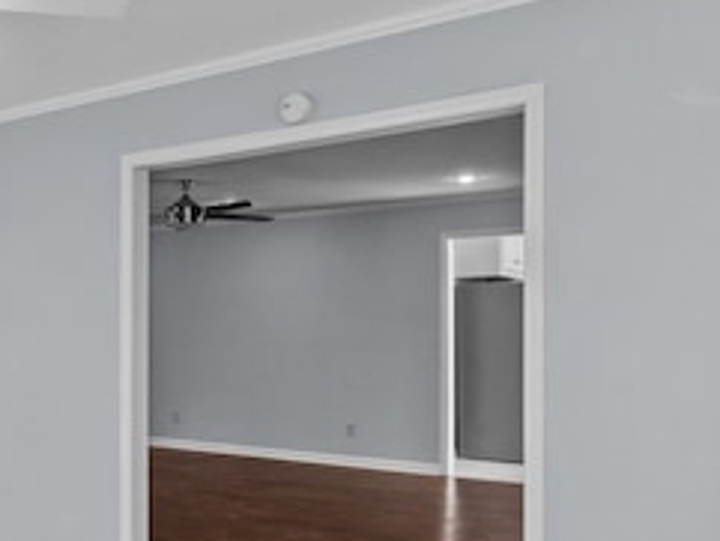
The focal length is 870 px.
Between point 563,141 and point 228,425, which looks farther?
point 228,425

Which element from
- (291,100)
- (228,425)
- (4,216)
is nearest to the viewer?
(291,100)

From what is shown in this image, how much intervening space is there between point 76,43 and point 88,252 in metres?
1.17

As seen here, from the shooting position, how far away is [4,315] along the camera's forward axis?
4.65 meters

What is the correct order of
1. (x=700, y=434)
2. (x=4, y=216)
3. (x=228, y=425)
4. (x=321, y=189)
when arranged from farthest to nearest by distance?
(x=228, y=425)
(x=321, y=189)
(x=4, y=216)
(x=700, y=434)

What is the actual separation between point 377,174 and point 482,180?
3.24 feet

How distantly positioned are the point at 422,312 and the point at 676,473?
212 inches

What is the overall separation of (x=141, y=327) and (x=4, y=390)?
967 millimetres

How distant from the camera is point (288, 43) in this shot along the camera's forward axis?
4.00m

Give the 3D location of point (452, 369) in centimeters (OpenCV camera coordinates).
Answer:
(77, 93, 852)

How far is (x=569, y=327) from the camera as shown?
344 centimetres

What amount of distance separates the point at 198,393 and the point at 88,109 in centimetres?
555

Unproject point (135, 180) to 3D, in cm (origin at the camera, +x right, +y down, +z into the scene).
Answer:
(-116, -47, 442)

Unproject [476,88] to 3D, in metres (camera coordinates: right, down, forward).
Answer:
(0.40, -0.69, 3.66)

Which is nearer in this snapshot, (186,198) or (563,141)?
(563,141)

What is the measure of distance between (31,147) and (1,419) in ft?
5.10

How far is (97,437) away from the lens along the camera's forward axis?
4.34 metres

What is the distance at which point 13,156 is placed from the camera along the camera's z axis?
4695mm

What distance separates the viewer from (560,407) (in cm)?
342

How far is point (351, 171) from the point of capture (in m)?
6.86

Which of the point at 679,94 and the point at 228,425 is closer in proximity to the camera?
the point at 679,94

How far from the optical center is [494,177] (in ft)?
24.6

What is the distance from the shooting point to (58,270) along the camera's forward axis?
4515 millimetres
